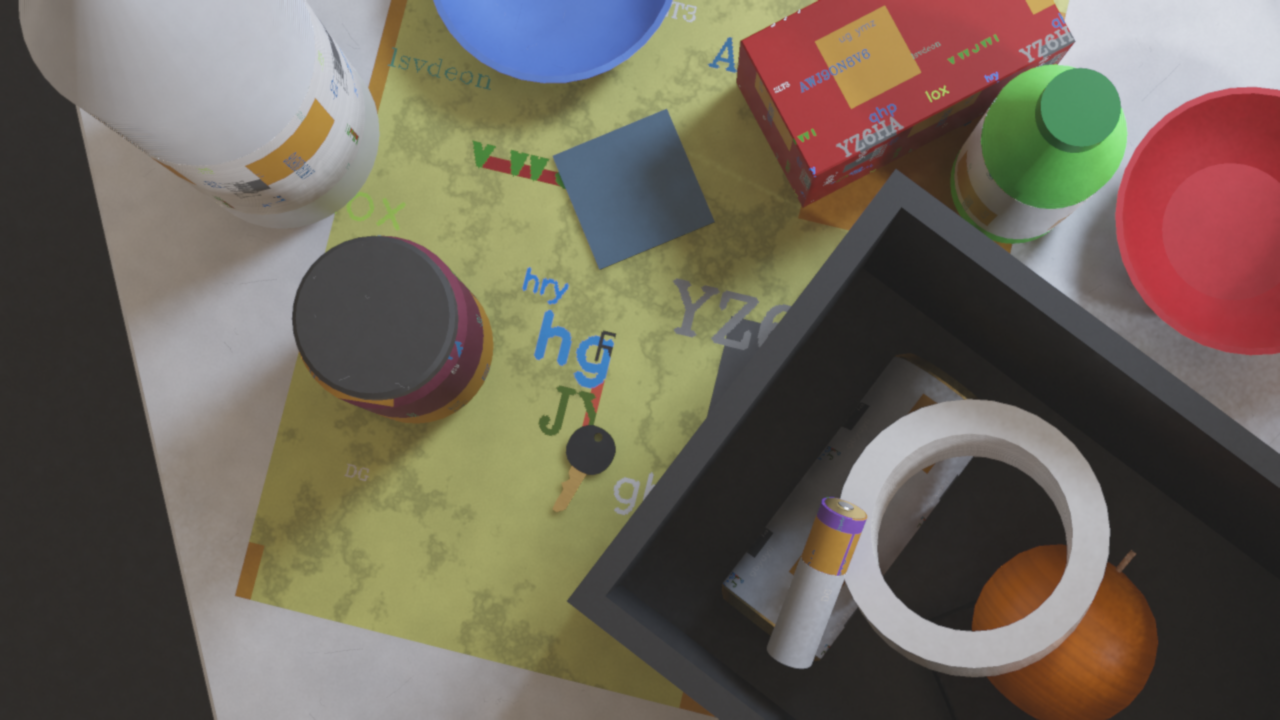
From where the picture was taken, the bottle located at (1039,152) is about 763 mm away.
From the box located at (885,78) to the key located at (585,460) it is 217 mm.
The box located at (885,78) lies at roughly 826 mm from the camera.
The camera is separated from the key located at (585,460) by 890 mm.
